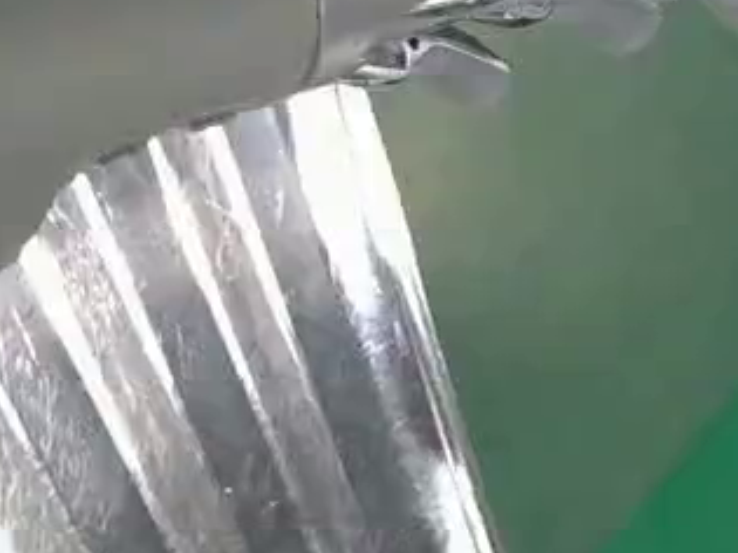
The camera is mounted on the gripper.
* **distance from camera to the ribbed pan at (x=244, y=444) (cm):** 32
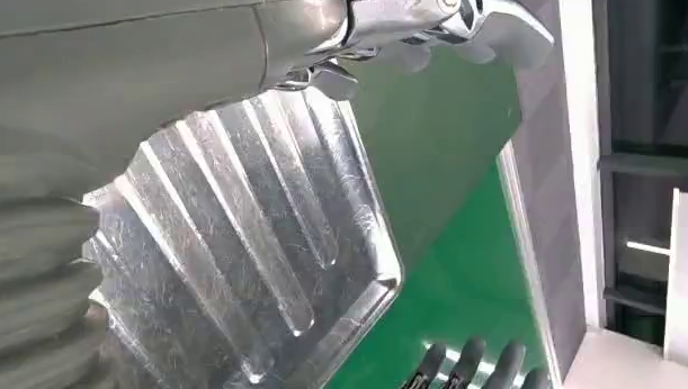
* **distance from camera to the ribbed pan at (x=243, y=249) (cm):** 29
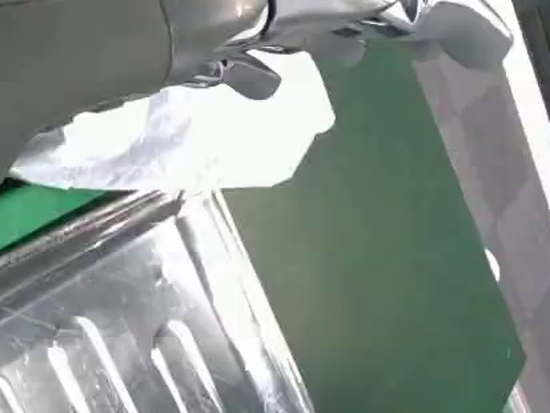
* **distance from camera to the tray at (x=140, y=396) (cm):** 27
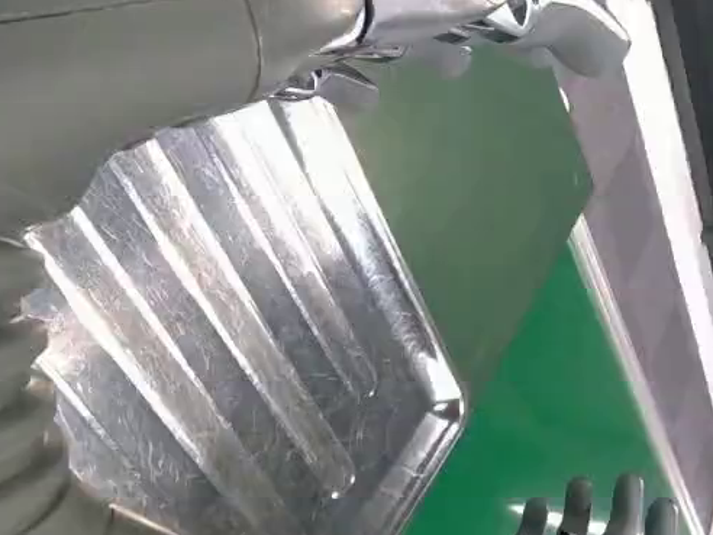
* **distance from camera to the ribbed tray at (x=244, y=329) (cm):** 29
